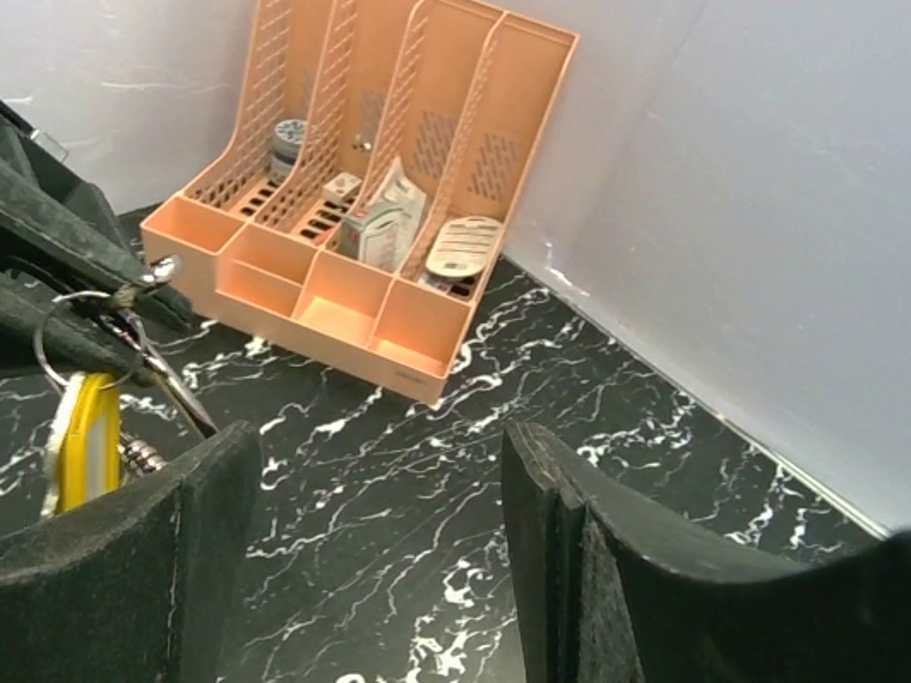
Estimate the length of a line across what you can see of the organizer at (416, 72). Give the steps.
Physical size ≈ 35.2 cm
Opposite edges: (239, 116), (507, 222)
Size in the image = √((507 − 239)² + (222 − 116)²) = 288 px
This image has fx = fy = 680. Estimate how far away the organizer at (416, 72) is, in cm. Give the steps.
Distance from the camera = focal length × physical size / size in the image = 680 × 35.2 / 288 = 83.1 cm
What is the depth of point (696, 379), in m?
0.775
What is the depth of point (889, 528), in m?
0.686
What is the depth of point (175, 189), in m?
0.859
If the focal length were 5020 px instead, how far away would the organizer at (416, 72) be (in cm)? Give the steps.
Distance from the camera = focal length × physical size / size in the image = 5020 × 35.2 / 288 = 613.6 cm
